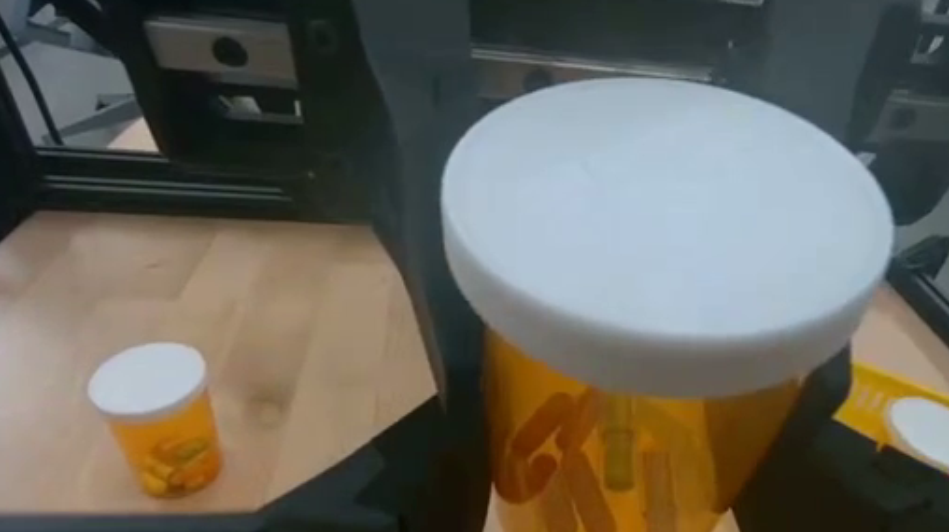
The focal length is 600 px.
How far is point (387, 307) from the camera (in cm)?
42.5
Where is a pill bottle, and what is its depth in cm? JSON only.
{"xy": [669, 219], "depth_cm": 5.7}
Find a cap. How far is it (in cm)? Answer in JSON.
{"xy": [931, 432], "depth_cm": 29.4}
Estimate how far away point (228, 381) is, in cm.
35.3
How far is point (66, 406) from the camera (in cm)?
32.4
